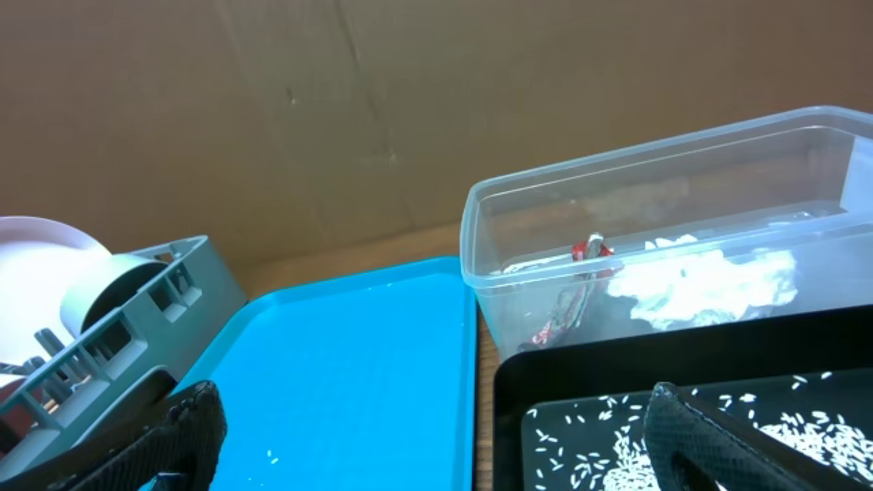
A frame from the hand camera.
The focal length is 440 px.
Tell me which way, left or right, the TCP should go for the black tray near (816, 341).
right
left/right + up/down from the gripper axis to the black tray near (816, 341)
9.0 inches to the right / 3.6 inches down
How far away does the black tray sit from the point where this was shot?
~10.3 inches
